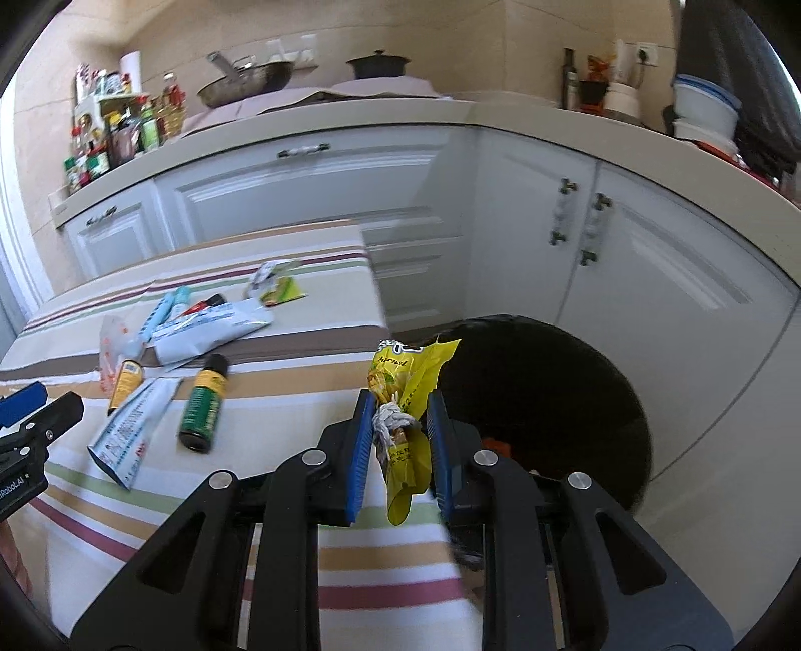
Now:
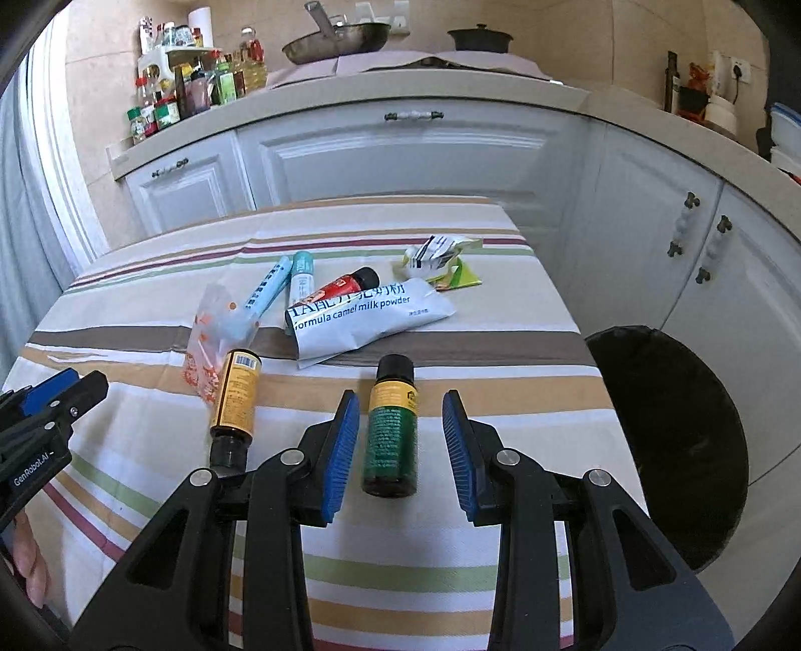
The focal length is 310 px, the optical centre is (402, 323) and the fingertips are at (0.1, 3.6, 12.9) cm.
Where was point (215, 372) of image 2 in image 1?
[114, 377]
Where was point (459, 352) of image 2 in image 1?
[269, 351]
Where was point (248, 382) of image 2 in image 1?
[131, 381]
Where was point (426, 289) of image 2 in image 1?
[256, 305]
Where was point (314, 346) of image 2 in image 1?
[169, 354]
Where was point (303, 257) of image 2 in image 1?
[181, 291]
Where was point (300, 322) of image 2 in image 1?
[156, 336]
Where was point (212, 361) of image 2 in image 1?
[113, 370]
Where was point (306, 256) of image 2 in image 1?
[183, 290]
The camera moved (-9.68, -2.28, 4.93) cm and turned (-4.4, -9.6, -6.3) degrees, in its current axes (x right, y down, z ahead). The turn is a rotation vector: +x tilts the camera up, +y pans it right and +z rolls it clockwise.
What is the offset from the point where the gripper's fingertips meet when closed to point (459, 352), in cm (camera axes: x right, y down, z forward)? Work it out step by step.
Same point in image 1: (269, 351)
Lens distortion: too large to triangulate
Estimated depth ≈ 18.1 cm
Right of the camera = (x - centre x) * depth / focal length = (459 - 402) * 18.1 / 310 = 3.3 cm
Down from the camera = (y - centre y) * depth / focal length = (352 - 323) * 18.1 / 310 = 1.7 cm
Offset = (right, down, depth) - fingertips = (3.3, 1.7, 18.1) - (0.1, 3.6, 12.9) = (3.2, -1.9, 5.2) cm
Between the fingers? no
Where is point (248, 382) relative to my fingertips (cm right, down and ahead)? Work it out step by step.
Same point in image 1: (131, 381)
Lens distortion: too large to triangulate
Estimated depth ≈ 15.0 cm
Right of the camera ≈ -8.3 cm
Down from the camera ≈ 3.2 cm
Offset = (right, down, depth) - fingertips = (-8.3, 3.2, 15.0) - (0.1, 3.6, 12.9) = (-8.4, -0.4, 2.1) cm
Between the fingers? no
